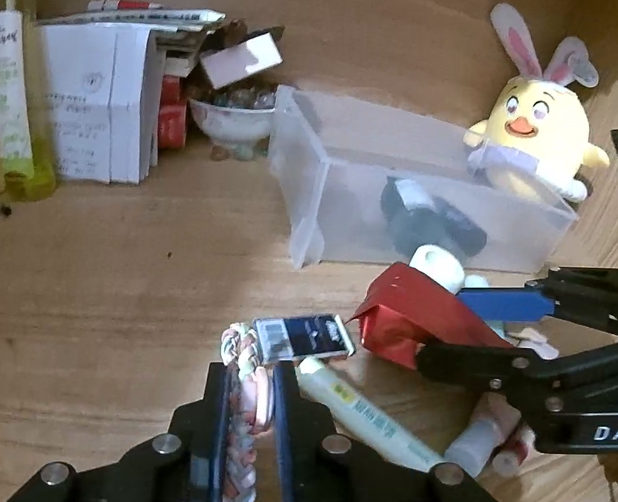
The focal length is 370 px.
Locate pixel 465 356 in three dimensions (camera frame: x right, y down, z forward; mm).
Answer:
(66, 42, 138)

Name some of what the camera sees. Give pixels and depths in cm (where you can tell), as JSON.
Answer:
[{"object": "red pouch", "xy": [403, 314], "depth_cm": 15.7}, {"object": "braided bracelet", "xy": [245, 403]}, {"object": "table", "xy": [45, 349], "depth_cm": 14.7}, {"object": "clear bin", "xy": [308, 182]}]

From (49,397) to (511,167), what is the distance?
1.512 feet

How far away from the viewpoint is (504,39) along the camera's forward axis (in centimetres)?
39.6

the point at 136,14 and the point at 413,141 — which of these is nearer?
the point at 136,14

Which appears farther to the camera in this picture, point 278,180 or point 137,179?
point 278,180

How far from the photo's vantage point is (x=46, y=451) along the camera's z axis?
109 mm

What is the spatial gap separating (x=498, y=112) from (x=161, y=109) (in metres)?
0.417

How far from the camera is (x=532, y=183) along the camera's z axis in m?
0.328

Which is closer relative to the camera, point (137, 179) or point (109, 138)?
point (109, 138)

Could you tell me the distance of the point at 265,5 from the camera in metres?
0.343

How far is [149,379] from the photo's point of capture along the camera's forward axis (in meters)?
0.153

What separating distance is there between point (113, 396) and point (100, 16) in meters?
0.296

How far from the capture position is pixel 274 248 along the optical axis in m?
0.251

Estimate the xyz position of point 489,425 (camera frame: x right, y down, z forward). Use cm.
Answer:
(9.4, 8.3, 15.3)

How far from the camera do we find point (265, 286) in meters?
0.221

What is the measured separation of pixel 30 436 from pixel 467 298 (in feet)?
0.764

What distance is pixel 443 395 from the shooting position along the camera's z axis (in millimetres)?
185
